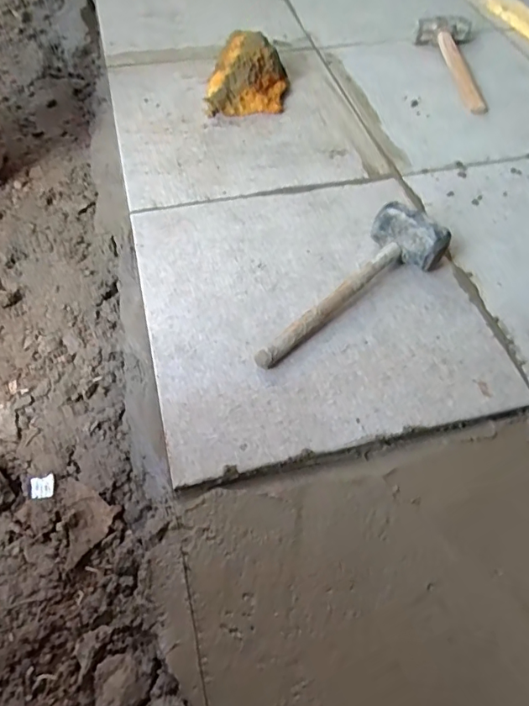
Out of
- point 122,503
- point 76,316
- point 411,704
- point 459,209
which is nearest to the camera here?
point 411,704

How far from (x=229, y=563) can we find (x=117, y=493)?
153 mm

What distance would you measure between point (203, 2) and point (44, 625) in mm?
1150

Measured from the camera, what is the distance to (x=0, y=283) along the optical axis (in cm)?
69.5

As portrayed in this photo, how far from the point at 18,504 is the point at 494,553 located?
1.562 ft

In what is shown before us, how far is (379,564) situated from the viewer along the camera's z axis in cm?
44.8

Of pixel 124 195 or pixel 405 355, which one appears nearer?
pixel 405 355

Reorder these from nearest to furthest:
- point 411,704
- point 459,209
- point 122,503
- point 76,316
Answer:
point 411,704 → point 122,503 → point 76,316 → point 459,209

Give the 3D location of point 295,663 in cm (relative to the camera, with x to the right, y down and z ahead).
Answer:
(2.5, 25.2, 40.0)

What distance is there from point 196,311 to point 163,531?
256mm

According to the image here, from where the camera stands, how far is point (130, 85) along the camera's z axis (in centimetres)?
89.2

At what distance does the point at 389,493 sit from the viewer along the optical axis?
48.2cm

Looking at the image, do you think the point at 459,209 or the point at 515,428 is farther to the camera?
the point at 459,209

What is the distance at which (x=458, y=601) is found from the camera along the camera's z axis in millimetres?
432

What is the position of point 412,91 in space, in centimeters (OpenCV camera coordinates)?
(27.5, -48.5, 91.3)

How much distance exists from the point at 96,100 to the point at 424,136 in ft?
1.966

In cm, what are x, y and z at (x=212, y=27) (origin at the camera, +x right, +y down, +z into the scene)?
(-11.2, -69.7, 105.6)

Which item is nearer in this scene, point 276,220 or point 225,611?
point 225,611

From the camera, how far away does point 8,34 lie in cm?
113.2

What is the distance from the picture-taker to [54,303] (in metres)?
0.664

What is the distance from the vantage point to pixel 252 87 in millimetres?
839

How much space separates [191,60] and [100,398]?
0.715 m

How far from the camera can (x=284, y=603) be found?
0.426 metres
